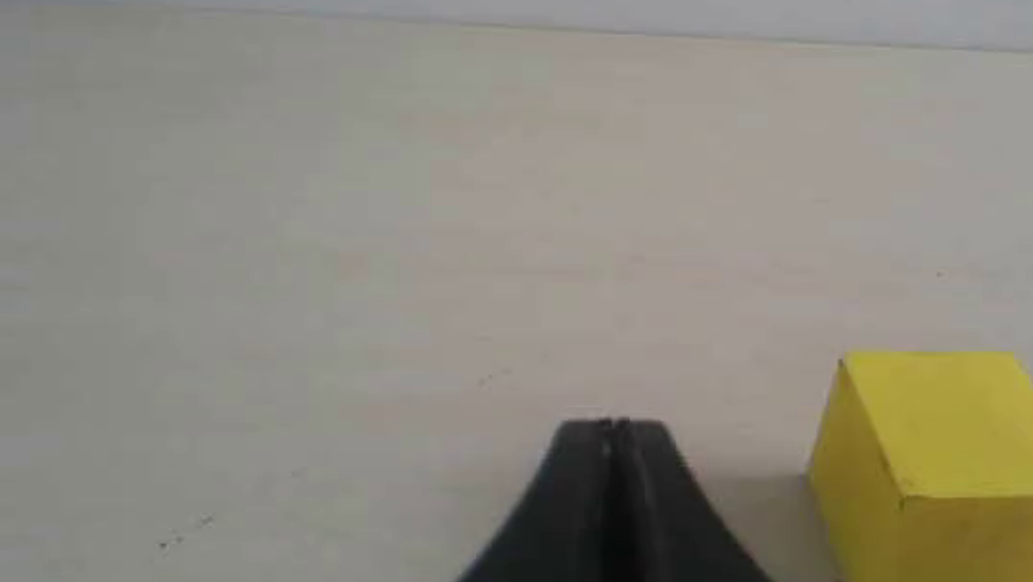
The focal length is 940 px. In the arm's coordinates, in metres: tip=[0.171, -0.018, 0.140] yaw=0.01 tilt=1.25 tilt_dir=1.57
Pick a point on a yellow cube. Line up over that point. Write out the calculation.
Yellow cube: at (949, 483)
Going straight down, the gripper lands: below the picture
Offset right in the picture ≈ 0.101 m
Offset up in the picture ≈ 0.093 m
Picture right, in the arm's axes = (cos(yaw), sin(yaw)) = (cos(0.01), sin(0.01)) = (1.000, 0.010)
Picture up, in the arm's axes = (-sin(yaw), cos(yaw)) = (-0.010, 1.000)
Move = offset right × picture right + offset up × picture up = 0.101 × (1.000, 0.010) + 0.093 × (-0.010, 1.000) = (0.100, 0.094) m
Target = tip + move = (0.171, -0.018) + (0.100, 0.094) = (0.271, 0.076) m
Distance to move = √(0.100² + 0.094²) = 0.137 m
Lined up before the move (within 0.02 m)? 0.137 ≥ 0.02, so no
